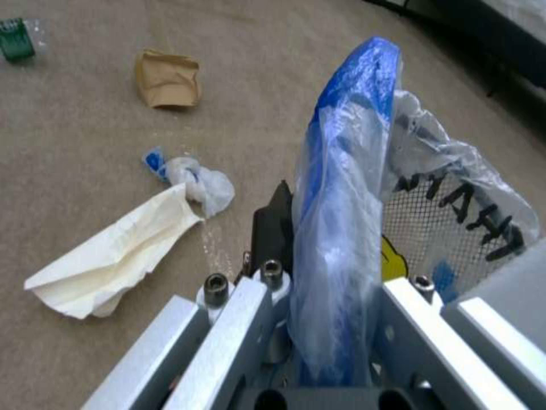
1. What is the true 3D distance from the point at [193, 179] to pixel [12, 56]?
about 17.7 in
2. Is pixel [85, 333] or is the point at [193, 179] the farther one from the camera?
the point at [193, 179]
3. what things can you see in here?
gripper, blue and clear plastic, lined mesh bin, cream paper-like piece, crumpled brown piece, clear and blue plastic scrap, green item, carpet
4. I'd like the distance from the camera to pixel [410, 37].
about 83.7 in
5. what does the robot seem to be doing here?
it looks like it's picking up litter from the floor and putting it in the bin.
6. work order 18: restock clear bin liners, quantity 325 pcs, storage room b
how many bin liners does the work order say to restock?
it says to restock 325 pcs.
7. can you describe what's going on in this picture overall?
a gripper is holding up a crinkled blue and clear plastic item beside a mesh bin lined with a clear bag. several bits of litter, including a cream paper-like piece and a crumpled brown one, are scattered on a beige-brown carpet. a dark piece of furniture or similar object is partly visible in the top right corner.
